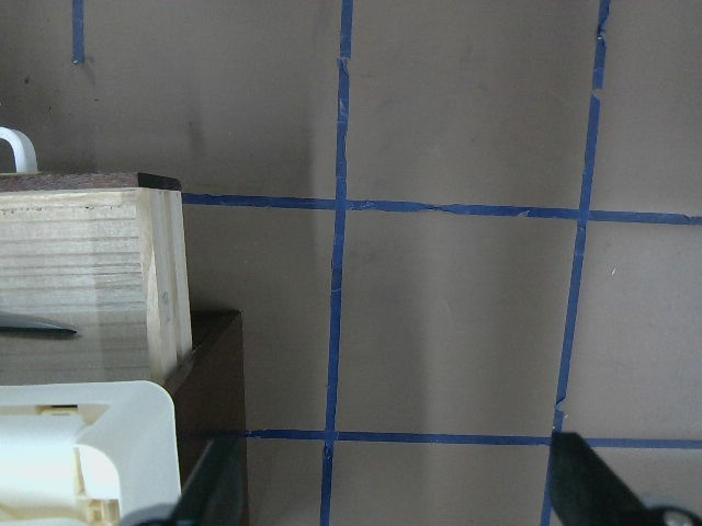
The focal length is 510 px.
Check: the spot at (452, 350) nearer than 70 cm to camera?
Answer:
Yes
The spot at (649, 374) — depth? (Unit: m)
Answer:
The spot at (649, 374) sits about 0.529 m away.
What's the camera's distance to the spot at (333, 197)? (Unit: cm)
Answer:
I'd say 49.1 cm.
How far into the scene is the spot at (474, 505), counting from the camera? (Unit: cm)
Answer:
Maybe 54.8 cm.
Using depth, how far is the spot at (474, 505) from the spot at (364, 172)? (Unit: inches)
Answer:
Straight line: 14.7 in.
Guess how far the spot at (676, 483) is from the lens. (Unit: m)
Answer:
Maybe 0.551 m.
